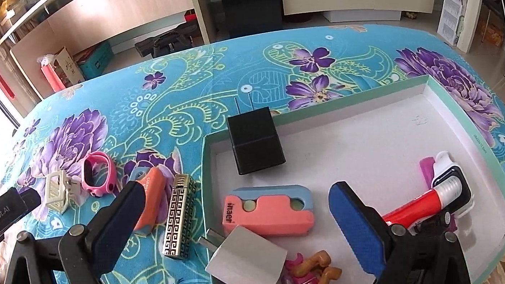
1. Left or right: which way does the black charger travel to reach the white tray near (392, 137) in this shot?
Right.
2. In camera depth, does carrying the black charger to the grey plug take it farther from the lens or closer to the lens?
Closer.
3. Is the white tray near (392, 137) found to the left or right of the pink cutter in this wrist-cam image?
Right.
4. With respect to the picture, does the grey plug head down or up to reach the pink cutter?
Up.
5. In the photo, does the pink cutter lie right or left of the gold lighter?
Right.
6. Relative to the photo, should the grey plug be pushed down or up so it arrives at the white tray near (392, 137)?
Up.
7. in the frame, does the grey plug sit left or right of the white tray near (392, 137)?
Left.
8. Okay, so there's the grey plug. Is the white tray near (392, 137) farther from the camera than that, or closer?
Farther.
